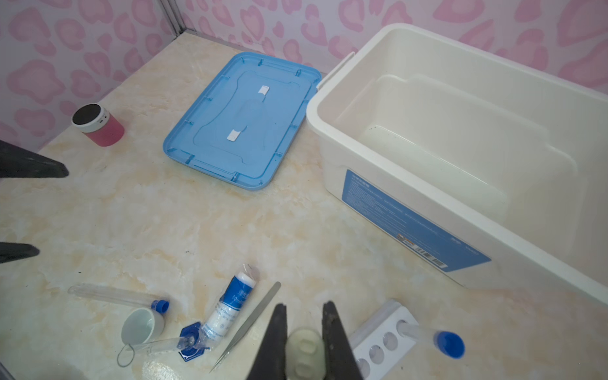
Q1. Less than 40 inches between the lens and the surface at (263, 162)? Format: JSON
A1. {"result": true}

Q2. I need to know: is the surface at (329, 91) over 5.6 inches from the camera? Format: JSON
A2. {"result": true}

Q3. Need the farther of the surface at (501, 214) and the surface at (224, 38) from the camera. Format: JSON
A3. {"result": "surface at (224, 38)"}

